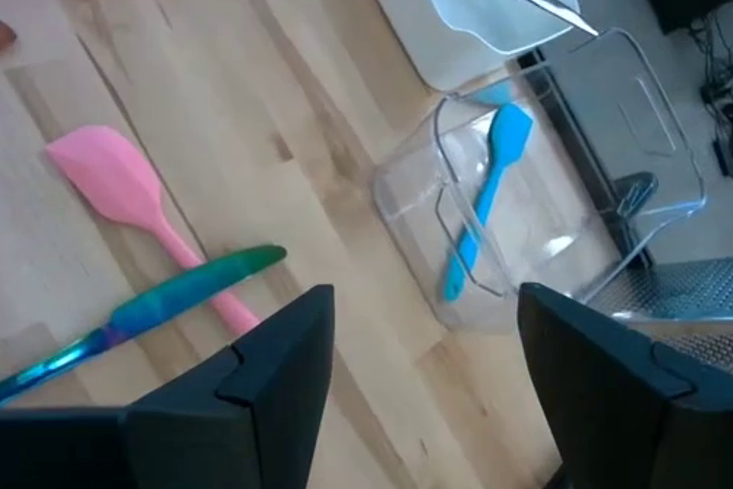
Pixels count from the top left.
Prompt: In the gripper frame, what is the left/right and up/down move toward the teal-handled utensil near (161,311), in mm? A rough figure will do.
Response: left by 141, down by 83

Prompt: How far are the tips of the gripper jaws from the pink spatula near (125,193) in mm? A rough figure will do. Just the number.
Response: 240

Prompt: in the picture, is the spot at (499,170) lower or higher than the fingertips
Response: higher

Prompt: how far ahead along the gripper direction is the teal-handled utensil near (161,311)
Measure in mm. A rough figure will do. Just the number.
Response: 138

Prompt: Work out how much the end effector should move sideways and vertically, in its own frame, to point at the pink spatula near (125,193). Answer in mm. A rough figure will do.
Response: left by 167, down by 24

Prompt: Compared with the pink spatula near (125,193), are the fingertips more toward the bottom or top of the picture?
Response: bottom

